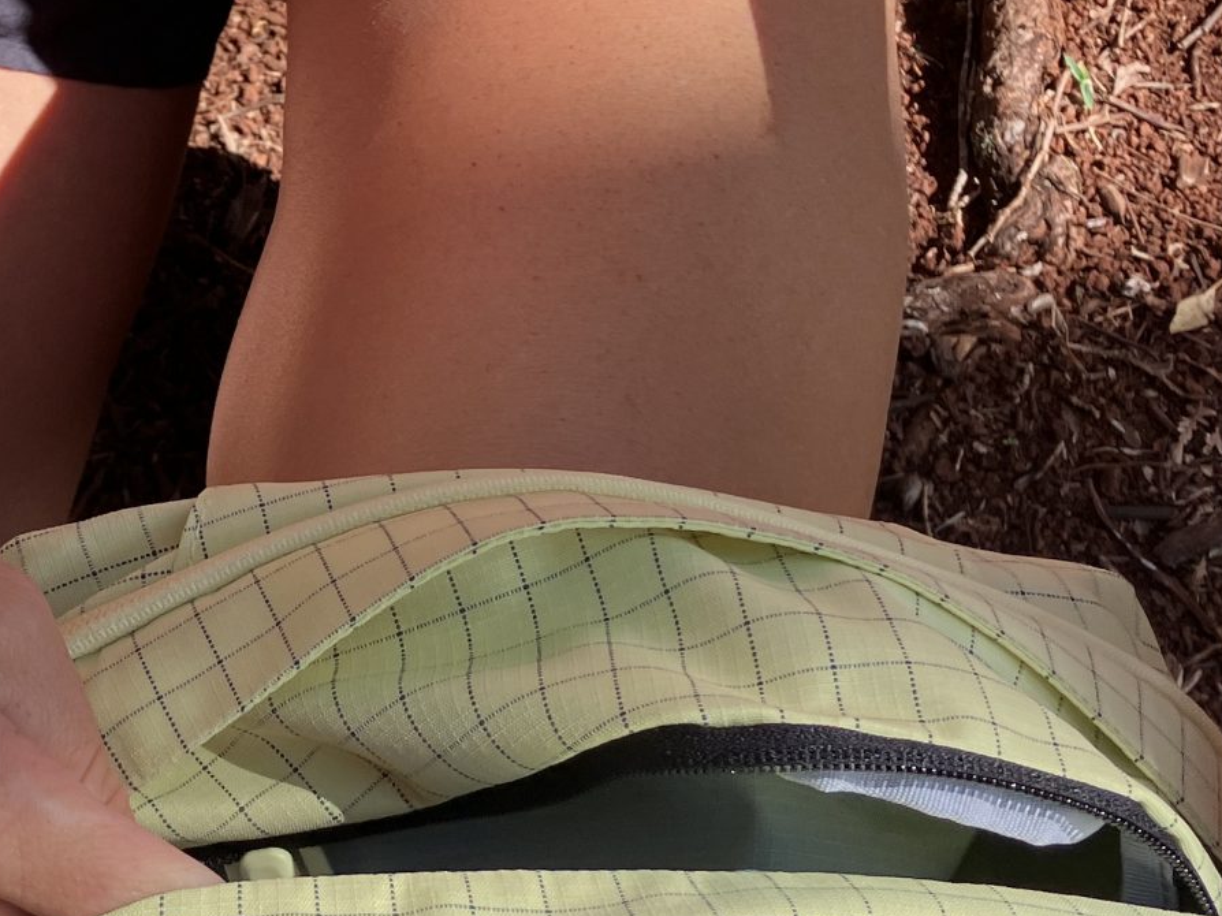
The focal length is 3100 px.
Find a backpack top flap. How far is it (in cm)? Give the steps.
Pixel: (588, 652)
Edge pixels: (63, 621), (1207, 715)
Span in the image = sqrt((1207 - 63)**2 + (715 - 621)**2) = 1148 px
Physical span ~ 19.8 cm
Distance = focal length * physical span / span in the image = 3100 * 19.8 / 1148 = 53.5 cm
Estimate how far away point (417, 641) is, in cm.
53.1
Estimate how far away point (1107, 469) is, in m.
0.875
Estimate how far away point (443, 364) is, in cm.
68.9
